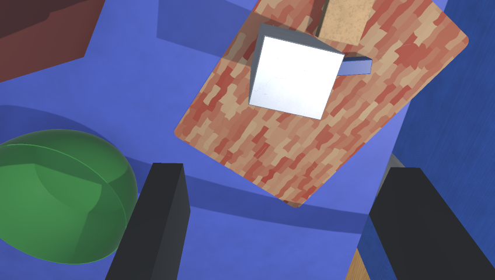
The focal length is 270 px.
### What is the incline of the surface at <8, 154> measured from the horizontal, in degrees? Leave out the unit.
73

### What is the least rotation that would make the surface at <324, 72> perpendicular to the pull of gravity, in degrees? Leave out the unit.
0

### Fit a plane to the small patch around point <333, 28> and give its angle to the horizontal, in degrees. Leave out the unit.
0

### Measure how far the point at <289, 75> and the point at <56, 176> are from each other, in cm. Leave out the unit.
45

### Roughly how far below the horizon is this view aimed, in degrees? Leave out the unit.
63

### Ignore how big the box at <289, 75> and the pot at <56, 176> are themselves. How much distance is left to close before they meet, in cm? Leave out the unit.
23

